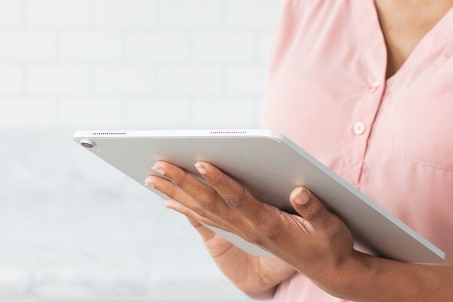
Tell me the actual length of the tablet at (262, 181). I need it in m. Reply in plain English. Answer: Along its longest axis, the tablet at (262, 181) measures 0.290 m.
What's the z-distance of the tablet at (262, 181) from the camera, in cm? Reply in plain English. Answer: Measured from the camera, the tablet at (262, 181) is 92.4 cm away.
